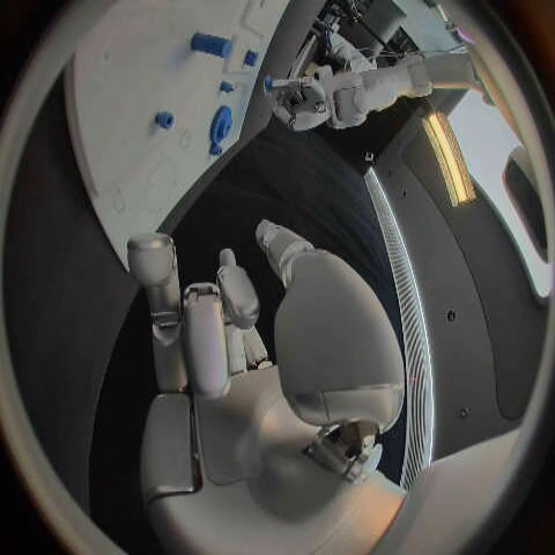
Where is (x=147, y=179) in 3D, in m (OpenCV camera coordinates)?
(-0.144, -0.087, 0.128)

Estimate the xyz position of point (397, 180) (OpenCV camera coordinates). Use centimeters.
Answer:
(204.0, -126.6, 191.8)

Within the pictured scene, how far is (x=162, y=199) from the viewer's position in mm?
178

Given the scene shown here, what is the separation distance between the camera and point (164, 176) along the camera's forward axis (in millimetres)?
159

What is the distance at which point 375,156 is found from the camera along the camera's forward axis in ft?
7.95

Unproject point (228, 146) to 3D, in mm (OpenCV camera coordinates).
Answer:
(-118, -267, 336)

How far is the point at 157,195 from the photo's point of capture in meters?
0.16

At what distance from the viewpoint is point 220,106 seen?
199mm

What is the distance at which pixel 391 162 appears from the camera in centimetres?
204.7

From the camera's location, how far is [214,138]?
0.23 meters

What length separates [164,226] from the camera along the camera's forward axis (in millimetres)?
231

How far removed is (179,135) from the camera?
0.15m

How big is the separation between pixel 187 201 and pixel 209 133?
122mm

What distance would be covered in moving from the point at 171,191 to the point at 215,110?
5.18 inches
